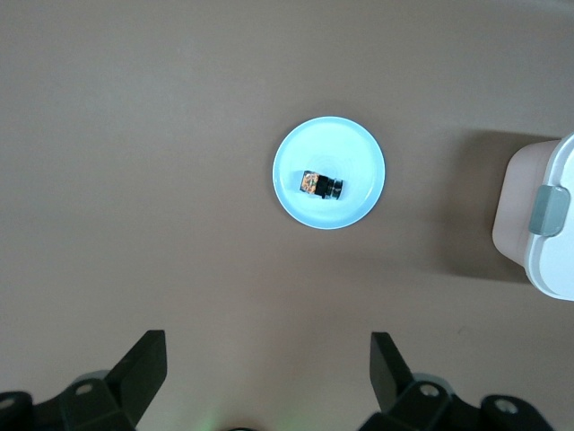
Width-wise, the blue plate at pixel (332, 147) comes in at 18.6cm.
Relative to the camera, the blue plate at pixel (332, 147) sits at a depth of 58.1cm.
